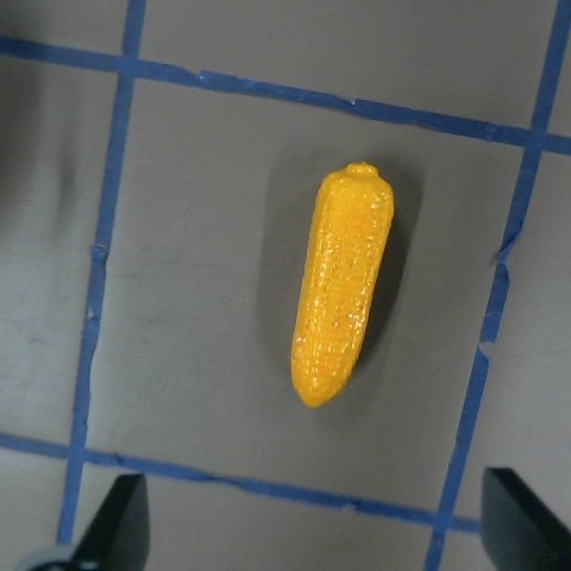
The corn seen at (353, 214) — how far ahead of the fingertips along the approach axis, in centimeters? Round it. 13
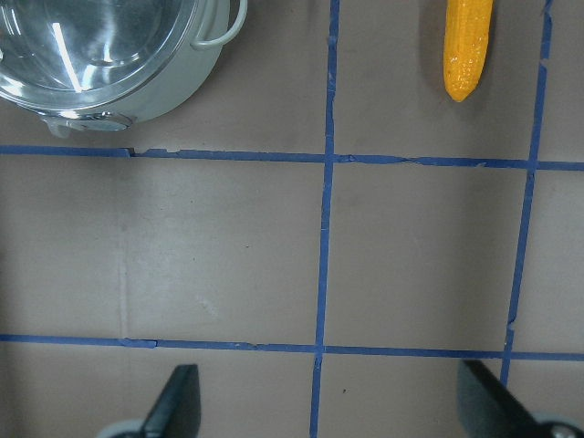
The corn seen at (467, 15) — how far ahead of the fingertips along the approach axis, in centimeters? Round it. 30
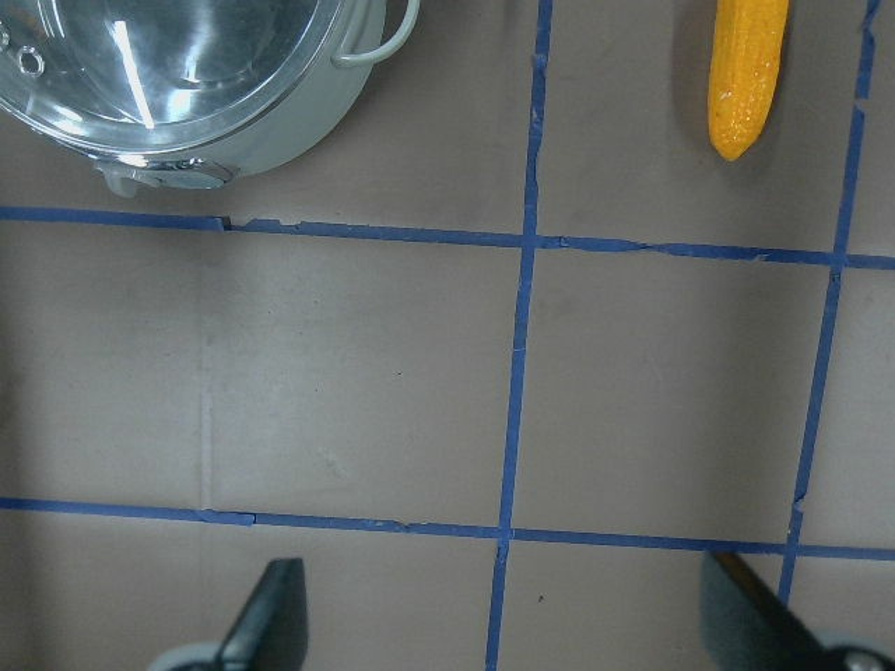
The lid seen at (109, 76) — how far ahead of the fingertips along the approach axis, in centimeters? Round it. 26
